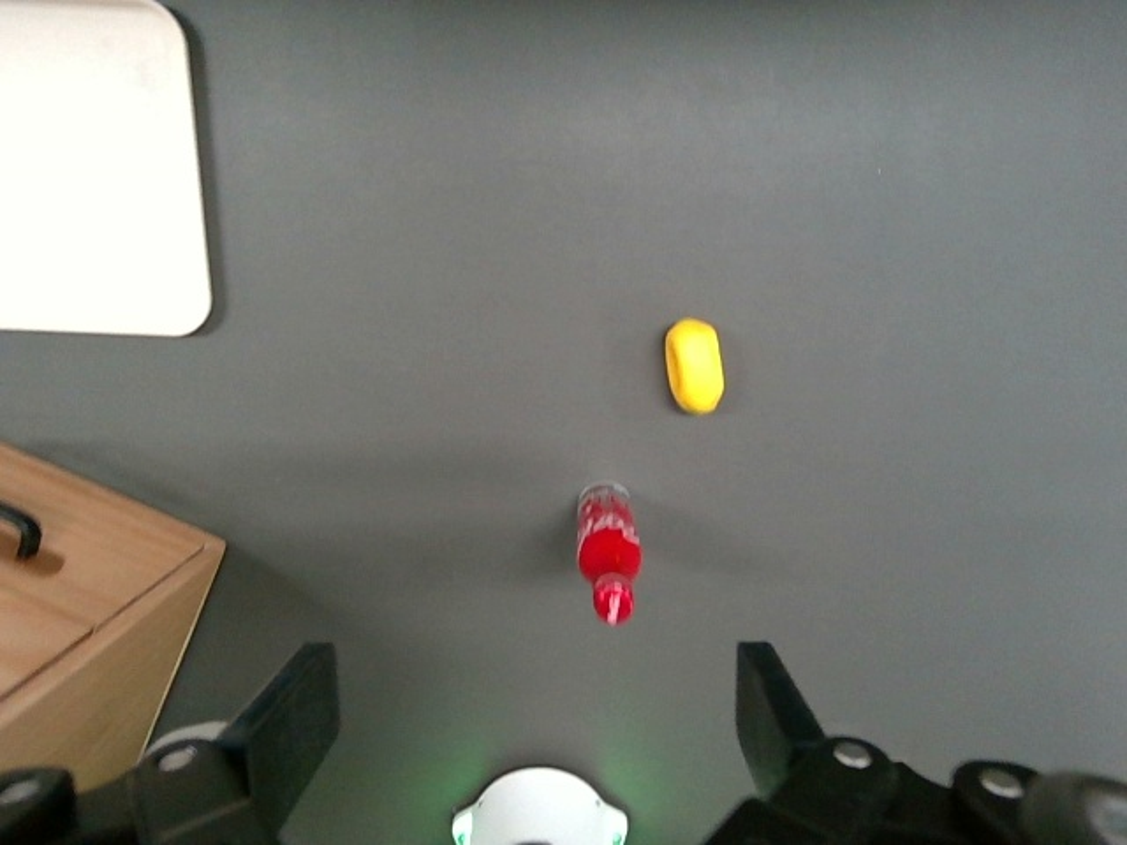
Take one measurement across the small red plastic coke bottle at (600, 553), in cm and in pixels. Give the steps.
True span: about 4.9 cm
Opposite edges: (578, 553), (641, 553)
Span in the image = 641 - 578 = 63 px
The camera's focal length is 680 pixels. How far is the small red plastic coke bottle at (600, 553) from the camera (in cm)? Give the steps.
Distance from the camera = focal length * true span / span in the image = 680 * 4.9 / 63 = 52.9 cm
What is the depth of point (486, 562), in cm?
66.5
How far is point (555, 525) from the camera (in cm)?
65.5
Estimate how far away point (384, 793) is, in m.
0.735
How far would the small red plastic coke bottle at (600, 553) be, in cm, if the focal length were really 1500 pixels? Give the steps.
Distance from the camera = focal length * true span / span in the image = 1500 * 4.9 / 63 = 116.7 cm
